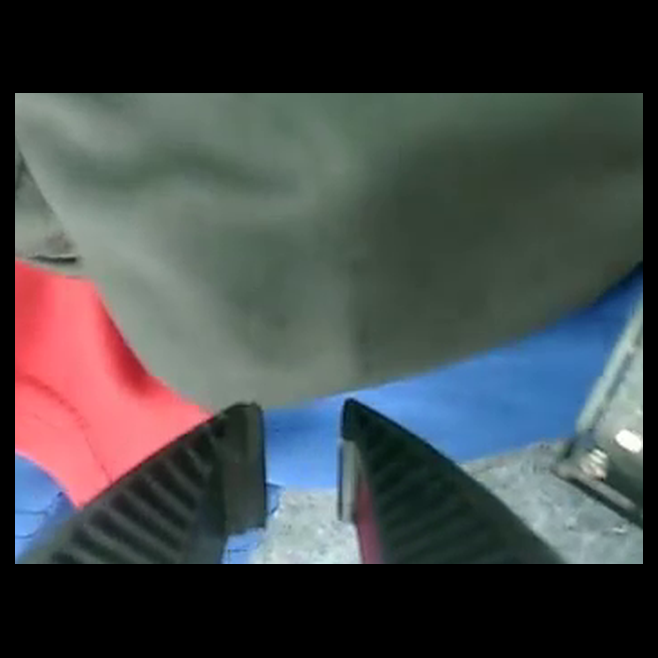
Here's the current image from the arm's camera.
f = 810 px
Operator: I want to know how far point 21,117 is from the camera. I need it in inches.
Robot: Roughly 5.1 inches from the viewpoint.
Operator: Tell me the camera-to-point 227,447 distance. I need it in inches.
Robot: I'd say 4.7 inches.
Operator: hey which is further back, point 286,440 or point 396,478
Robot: Point 286,440, by depth.
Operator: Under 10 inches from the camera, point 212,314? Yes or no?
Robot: Yes
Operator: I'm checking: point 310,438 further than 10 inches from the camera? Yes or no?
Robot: No
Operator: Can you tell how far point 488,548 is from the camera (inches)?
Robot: Roughly 3.8 inches.
